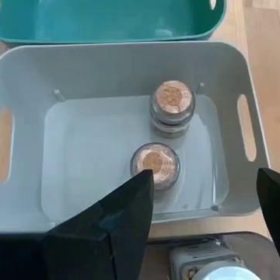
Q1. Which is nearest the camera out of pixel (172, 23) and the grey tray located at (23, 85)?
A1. grey tray located at (23, 85)

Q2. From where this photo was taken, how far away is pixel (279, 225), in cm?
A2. 7.9

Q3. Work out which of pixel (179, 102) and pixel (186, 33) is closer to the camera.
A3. pixel (179, 102)

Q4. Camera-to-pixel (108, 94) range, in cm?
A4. 26.7

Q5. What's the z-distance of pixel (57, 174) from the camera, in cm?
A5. 25.4

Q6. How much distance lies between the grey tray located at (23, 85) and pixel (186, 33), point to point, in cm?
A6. 18.4

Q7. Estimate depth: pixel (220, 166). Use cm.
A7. 24.8

